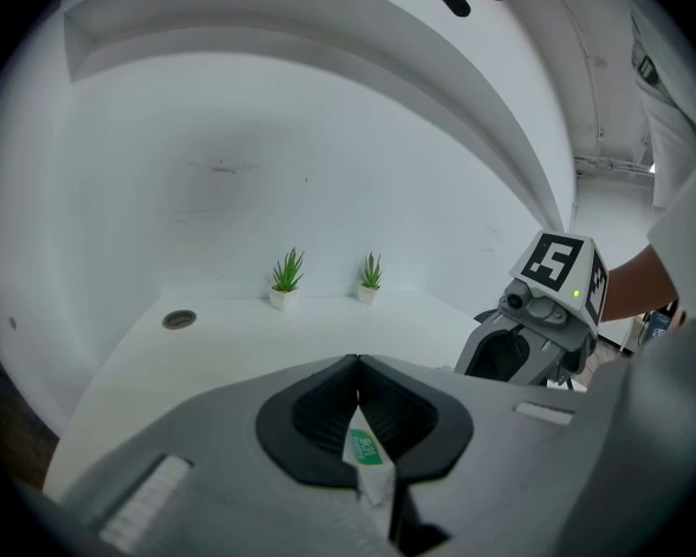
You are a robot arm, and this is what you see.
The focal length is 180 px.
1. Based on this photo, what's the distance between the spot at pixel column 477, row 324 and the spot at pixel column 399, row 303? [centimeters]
about 24.6 centimeters
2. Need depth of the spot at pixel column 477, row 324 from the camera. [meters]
about 0.446 meters
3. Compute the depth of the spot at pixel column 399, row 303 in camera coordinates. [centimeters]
about 51.2 centimeters
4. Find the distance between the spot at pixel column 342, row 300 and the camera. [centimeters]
about 47.4 centimeters
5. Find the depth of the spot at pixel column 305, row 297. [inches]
about 18.0 inches
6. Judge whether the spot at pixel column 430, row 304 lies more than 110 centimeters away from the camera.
no
